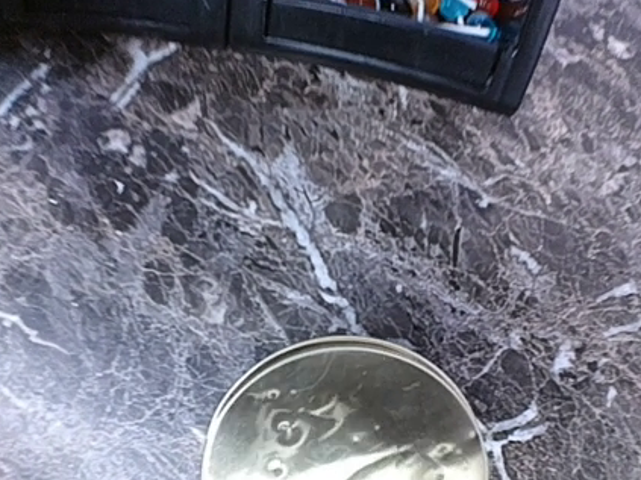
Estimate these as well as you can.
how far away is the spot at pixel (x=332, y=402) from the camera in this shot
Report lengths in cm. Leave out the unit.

13.5

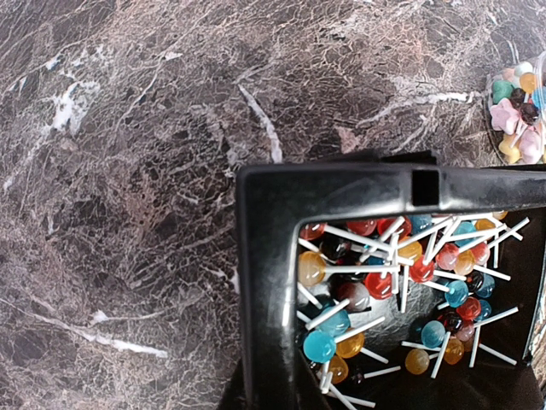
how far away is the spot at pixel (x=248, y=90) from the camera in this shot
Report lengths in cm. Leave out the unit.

13.9

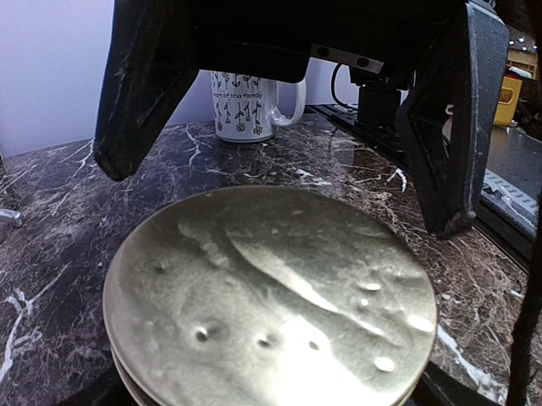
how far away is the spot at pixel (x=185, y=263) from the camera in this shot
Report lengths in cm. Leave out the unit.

6.7

